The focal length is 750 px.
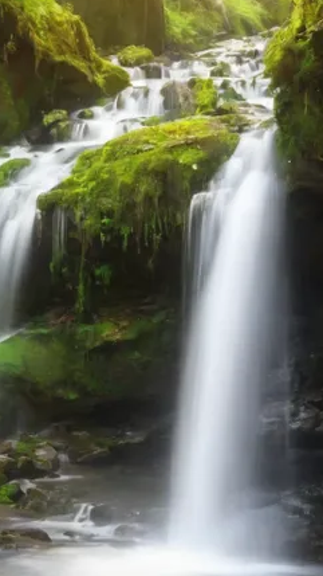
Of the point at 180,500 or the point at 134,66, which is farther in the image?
the point at 134,66

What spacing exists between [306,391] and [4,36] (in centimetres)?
1212

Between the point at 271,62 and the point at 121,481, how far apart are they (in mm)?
6135

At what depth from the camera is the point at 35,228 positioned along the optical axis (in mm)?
13246

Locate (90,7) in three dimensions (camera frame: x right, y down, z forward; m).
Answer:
(-2.13, -8.38, 22.28)

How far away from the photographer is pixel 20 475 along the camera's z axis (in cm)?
1062

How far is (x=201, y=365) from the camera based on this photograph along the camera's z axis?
11.0m

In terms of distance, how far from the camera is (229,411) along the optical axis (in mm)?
10545

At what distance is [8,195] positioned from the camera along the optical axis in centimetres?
1423

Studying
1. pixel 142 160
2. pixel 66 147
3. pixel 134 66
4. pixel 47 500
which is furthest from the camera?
pixel 134 66

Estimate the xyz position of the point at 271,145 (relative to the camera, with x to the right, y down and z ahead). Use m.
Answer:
(1.57, -2.04, 10.90)

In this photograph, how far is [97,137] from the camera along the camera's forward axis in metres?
17.1

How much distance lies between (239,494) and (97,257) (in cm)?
453

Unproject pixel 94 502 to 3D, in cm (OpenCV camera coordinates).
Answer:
(-88, 282, 980)

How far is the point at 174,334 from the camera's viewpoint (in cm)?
1177

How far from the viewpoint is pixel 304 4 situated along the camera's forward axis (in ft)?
30.1

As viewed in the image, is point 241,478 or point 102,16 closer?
point 241,478

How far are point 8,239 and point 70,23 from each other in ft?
28.1

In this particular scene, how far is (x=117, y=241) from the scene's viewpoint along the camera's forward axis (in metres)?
12.0

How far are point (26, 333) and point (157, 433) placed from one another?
9.38ft

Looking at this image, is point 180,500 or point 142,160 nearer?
point 180,500

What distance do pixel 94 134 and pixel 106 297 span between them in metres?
6.01

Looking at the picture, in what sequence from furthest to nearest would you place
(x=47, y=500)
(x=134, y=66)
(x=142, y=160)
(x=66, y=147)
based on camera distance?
(x=134, y=66) > (x=66, y=147) > (x=142, y=160) > (x=47, y=500)
